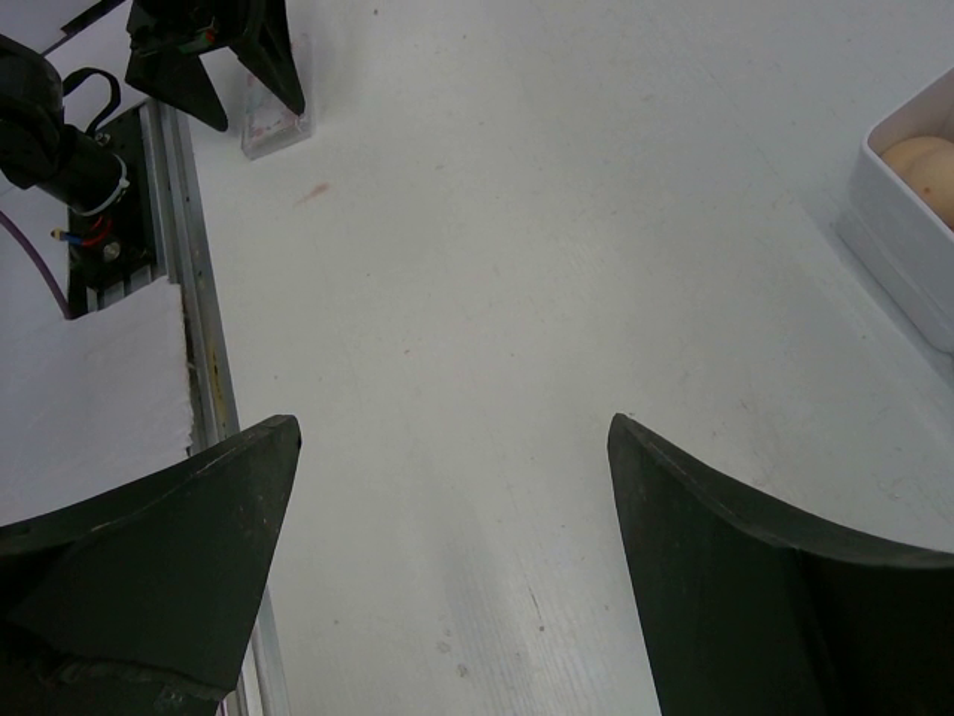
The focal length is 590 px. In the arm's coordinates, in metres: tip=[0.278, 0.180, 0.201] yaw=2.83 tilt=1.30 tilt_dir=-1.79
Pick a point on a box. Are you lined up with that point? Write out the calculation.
Box: at (895, 224)
Going straight down, the gripper lands at: (571, 527)
Offset right in the picture ≈ 0.162 m
Offset up in the picture ≈ 0.118 m
Picture right, in the arm's axes = (cos(yaw), sin(yaw)) = (cos(2.83), sin(2.83)) = (-0.952, 0.307)
Picture up, in the arm's axes = (-sin(yaw), cos(yaw)) = (-0.307, -0.952)
Move = offset right · picture right + offset up · picture up = 0.162 · (-0.952, 0.307) + 0.118 · (-0.307, -0.952) = (-0.190, -0.063) m
Goal = tip + move = (0.278, 0.180) + (-0.190, -0.063) = (0.088, 0.117) m
Length of the move = √((-0.190)² + (-0.063)²) = 0.200 m
Lined up (within 0.02 m)? 0.200 ≥ 0.02, so no
